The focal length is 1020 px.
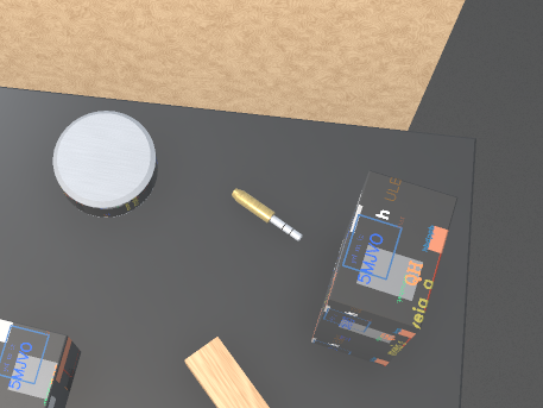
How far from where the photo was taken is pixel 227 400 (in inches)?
31.11

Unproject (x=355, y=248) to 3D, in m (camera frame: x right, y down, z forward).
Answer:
(0.056, 0.029, 0.684)

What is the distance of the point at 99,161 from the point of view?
829 millimetres

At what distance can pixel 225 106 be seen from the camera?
142.2 centimetres

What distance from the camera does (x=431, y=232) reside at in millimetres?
690

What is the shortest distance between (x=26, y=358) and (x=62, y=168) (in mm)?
169

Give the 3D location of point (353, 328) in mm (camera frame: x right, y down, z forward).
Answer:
(58, 89, 732)

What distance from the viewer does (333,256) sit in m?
0.848

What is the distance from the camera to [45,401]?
0.728 metres

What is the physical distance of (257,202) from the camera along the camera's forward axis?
0.849 m

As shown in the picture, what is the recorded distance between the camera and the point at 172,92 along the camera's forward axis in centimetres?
139.4
